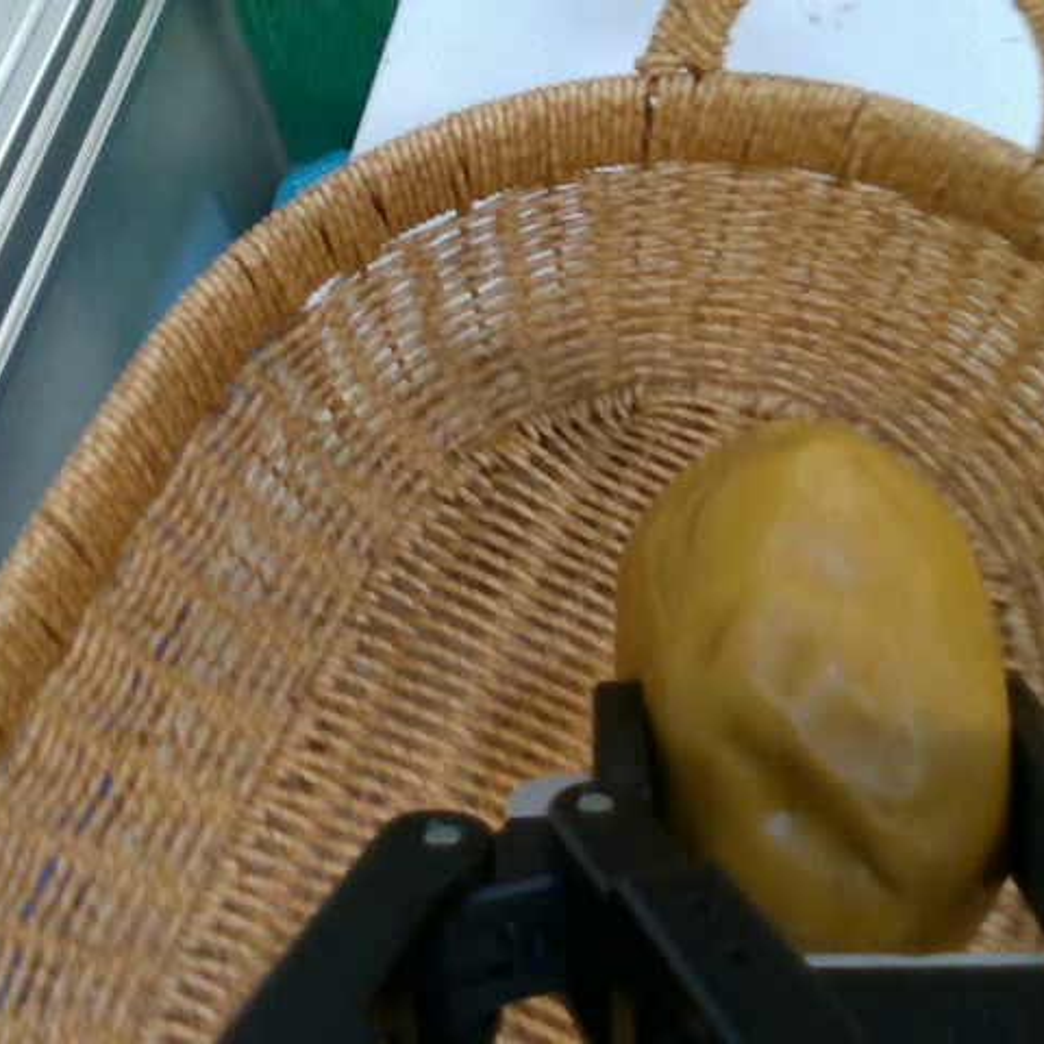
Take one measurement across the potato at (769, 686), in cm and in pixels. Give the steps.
Actual size ≈ 4.5 cm
Edge pixels: (642, 686), (1005, 686)
Size in the image = 1005 − 642 = 363 px
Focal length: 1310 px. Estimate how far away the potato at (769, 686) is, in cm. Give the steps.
Depth = focal length × actual size / size in the image = 1310 × 4.5 / 363 = 16.2 cm
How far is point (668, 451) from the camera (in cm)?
34.6
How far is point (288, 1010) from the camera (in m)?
0.103
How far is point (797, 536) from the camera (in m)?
0.162
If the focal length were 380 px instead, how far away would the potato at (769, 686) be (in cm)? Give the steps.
Depth = focal length × actual size / size in the image = 380 × 4.5 / 363 = 4.7 cm
